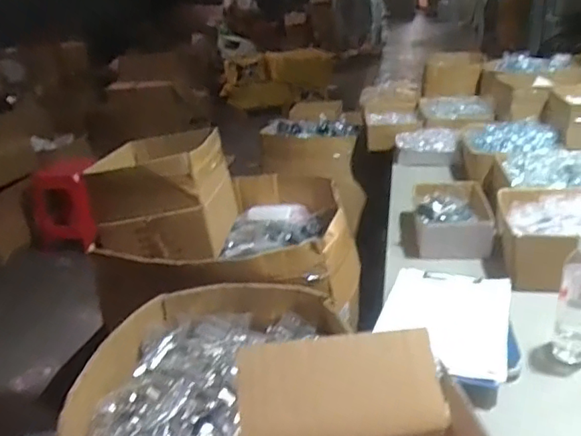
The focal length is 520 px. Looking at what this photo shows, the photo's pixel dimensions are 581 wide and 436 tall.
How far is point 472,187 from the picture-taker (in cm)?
135.9

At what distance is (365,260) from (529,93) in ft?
2.88

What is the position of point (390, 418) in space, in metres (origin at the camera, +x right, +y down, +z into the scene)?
(0.119, 0.239, 0.618)

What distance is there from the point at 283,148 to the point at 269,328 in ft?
3.82

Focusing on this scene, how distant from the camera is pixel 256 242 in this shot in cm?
124.5

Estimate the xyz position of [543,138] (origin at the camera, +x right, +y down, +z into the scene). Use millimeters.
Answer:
(743, -234, 1496)

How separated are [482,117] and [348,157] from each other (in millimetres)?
516

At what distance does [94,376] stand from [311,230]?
0.64 m

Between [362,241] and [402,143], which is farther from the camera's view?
[362,241]

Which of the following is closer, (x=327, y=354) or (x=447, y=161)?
(x=327, y=354)

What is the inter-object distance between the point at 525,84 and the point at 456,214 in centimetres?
82.6

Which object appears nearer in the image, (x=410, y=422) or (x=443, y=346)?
(x=410, y=422)

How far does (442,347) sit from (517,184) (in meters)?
0.61

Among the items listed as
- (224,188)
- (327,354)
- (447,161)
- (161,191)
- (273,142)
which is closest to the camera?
(327,354)

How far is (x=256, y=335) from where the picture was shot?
103.8cm

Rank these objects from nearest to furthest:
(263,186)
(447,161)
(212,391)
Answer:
(212,391), (263,186), (447,161)

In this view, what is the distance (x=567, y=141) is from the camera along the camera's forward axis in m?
1.44

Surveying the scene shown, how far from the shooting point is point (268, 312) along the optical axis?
1032 mm

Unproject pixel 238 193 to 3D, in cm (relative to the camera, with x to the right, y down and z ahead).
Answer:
(-14.6, -6.9, 148.9)

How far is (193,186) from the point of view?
3.712ft

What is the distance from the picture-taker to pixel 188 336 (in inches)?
38.52

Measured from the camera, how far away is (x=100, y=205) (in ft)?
3.86

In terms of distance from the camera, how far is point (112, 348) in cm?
88.8
